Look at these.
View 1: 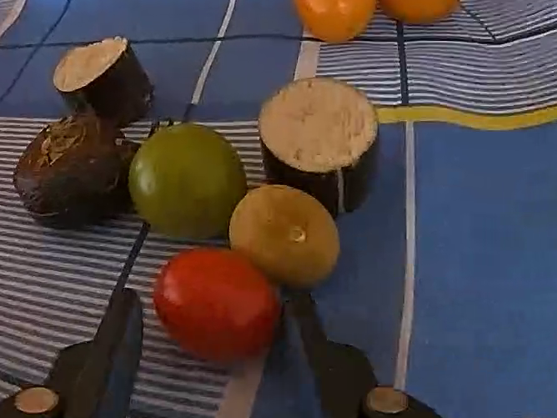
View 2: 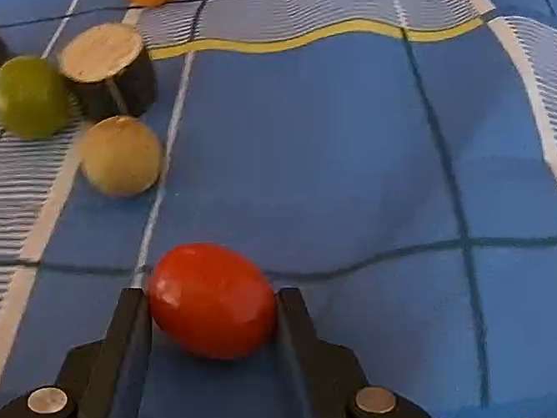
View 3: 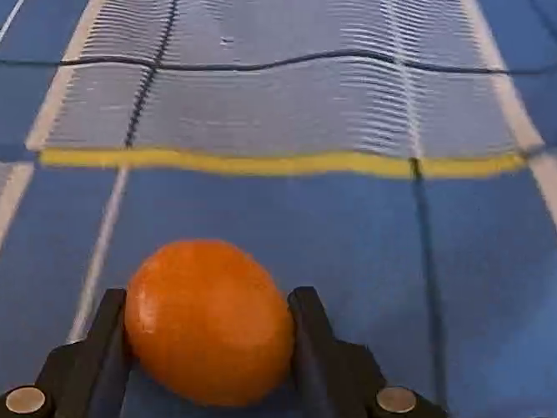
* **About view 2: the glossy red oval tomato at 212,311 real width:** 1.1 inches.
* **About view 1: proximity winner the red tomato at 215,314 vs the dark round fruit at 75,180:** The red tomato.
